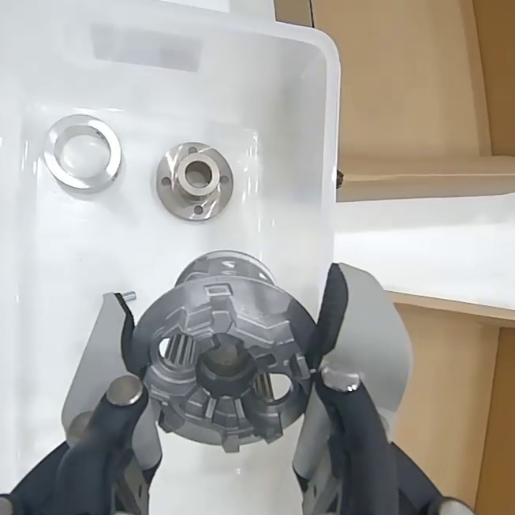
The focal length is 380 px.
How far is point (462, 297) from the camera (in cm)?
34.1
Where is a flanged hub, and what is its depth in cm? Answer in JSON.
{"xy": [196, 175], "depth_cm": 28.2}
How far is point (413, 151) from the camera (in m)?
0.333
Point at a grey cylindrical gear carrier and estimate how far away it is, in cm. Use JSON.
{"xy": [225, 367], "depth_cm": 11.6}
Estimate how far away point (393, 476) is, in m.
0.066
